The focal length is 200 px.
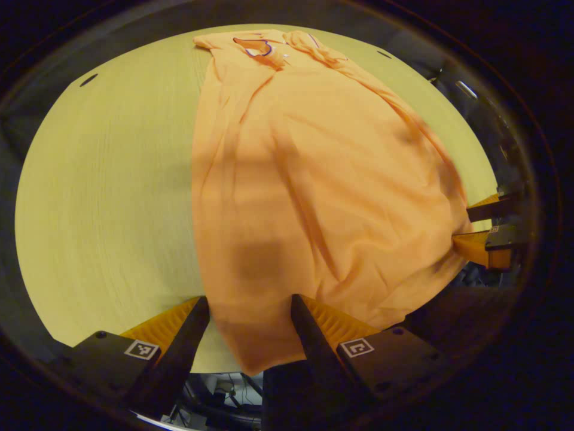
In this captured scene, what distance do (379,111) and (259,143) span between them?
0.174m

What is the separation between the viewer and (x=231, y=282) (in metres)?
0.128

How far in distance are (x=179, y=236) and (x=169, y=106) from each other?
0.526 ft

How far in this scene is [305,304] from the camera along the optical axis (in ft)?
0.406

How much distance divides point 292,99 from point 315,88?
4.7 cm

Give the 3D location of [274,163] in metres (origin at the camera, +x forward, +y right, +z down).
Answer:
(0.150, -0.009, -0.048)

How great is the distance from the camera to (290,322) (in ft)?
0.434

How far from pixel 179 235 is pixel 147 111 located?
16.8cm

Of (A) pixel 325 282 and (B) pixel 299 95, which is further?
(B) pixel 299 95

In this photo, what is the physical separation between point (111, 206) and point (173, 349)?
0.144m

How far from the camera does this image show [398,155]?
18.0 centimetres

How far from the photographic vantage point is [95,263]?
10.1 centimetres

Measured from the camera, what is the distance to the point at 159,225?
0.404 ft

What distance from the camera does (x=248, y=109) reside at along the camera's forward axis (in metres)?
0.155

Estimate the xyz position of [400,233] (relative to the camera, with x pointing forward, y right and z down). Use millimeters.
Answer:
(163, 112, 18)

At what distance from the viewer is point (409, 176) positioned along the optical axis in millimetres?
177

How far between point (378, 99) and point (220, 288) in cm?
31.7

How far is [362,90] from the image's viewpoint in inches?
7.83

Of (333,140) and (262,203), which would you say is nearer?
(262,203)

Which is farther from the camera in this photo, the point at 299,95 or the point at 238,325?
the point at 299,95

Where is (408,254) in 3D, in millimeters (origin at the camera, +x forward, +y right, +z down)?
(162, 125, 42)
